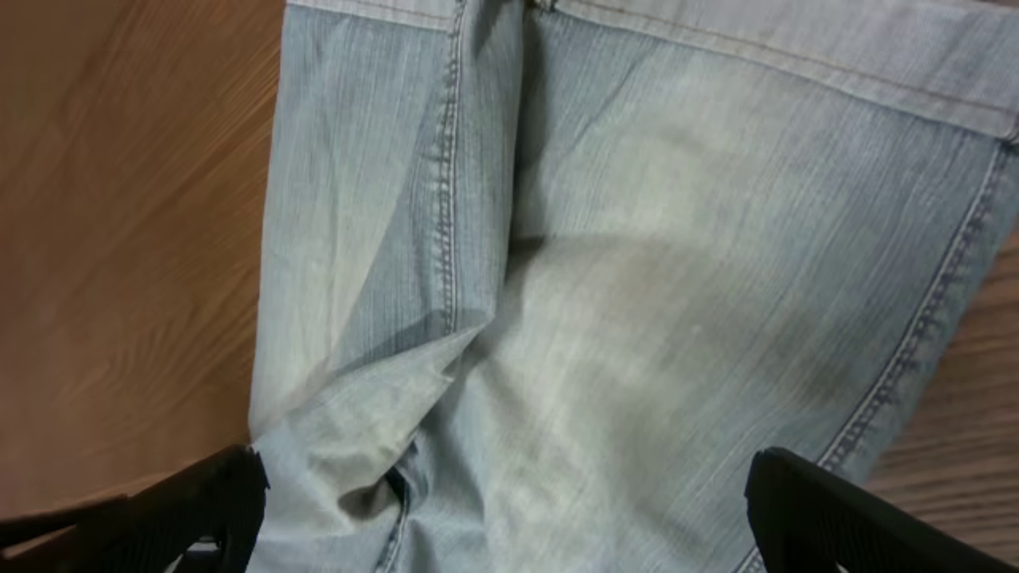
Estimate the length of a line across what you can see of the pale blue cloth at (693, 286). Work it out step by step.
Physical span ≈ 37.4 cm
Endpoints: (261, 286), (976, 286)
Span in pixels = 976 − 261 = 715 px
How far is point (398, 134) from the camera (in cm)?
28.4
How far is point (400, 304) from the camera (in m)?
0.287
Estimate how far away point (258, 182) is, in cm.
35.6
